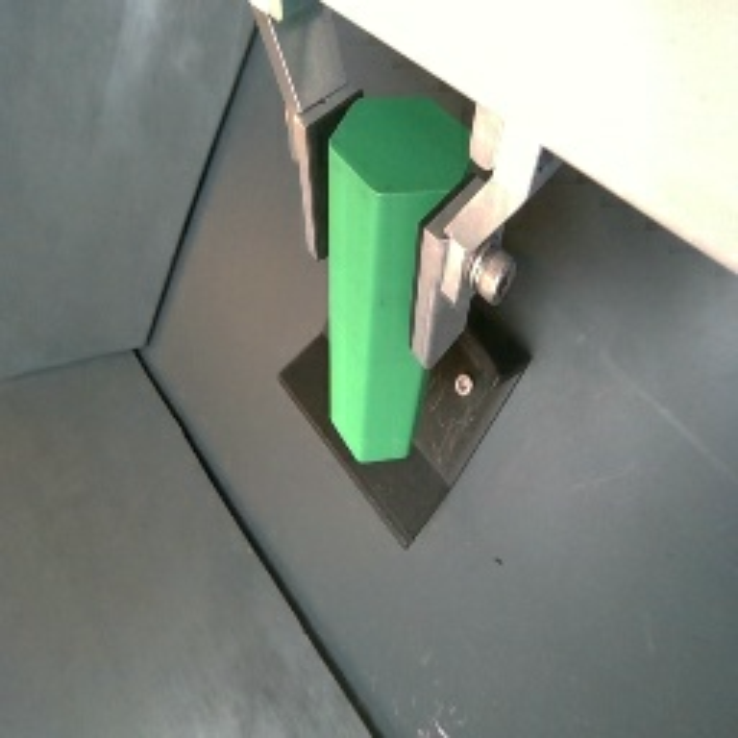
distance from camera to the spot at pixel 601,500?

roughly 24.3 centimeters

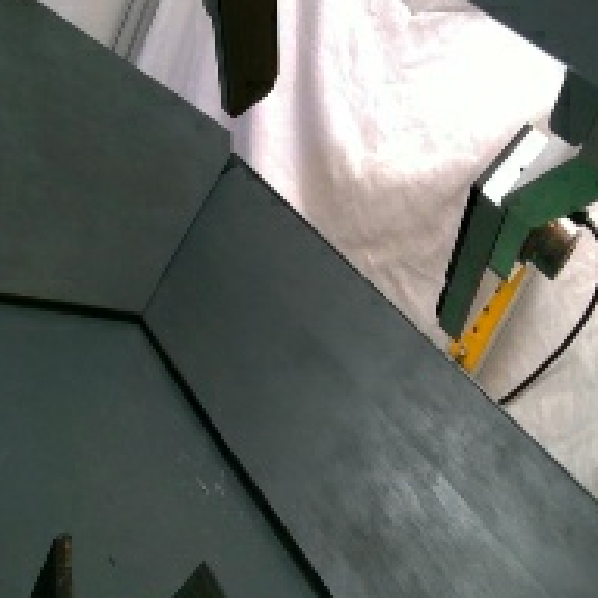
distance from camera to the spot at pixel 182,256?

roughly 54.6 centimeters

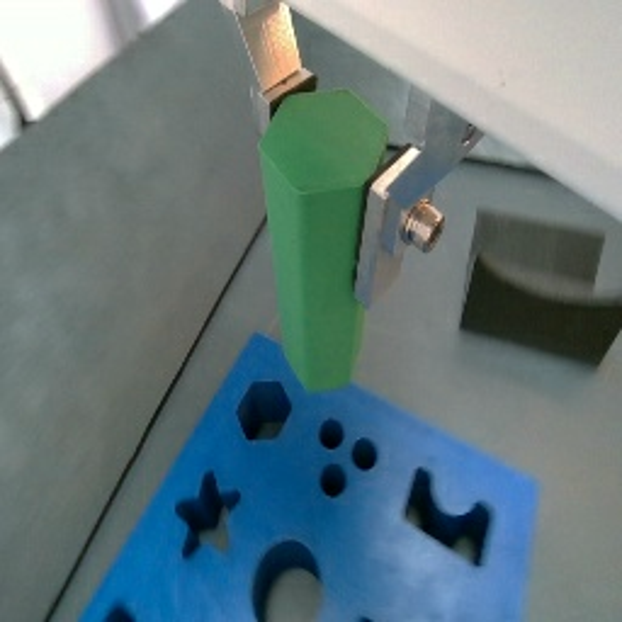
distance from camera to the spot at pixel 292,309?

roughly 15.2 centimeters

